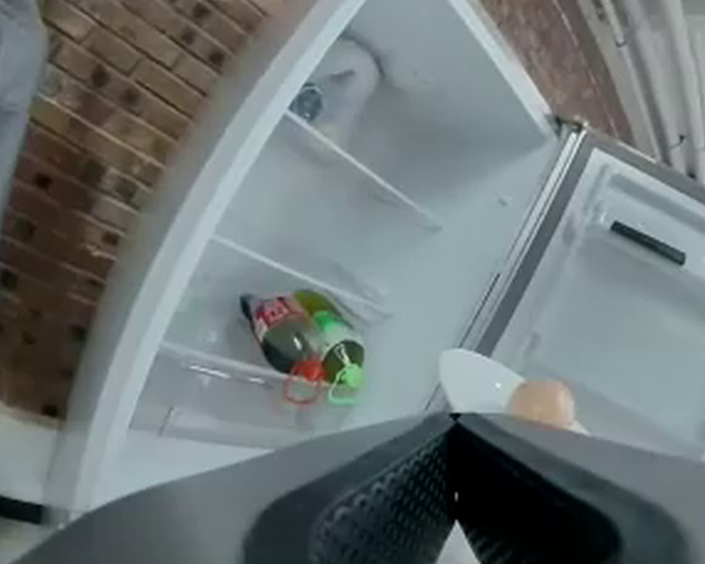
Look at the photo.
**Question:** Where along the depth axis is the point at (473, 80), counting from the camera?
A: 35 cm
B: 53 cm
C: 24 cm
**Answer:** B

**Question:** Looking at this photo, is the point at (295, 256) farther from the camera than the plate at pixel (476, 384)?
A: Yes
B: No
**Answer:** A

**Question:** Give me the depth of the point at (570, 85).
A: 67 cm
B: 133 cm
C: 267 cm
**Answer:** B

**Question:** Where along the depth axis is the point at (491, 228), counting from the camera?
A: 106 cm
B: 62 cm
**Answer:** B

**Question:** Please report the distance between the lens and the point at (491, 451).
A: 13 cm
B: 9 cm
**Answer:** B

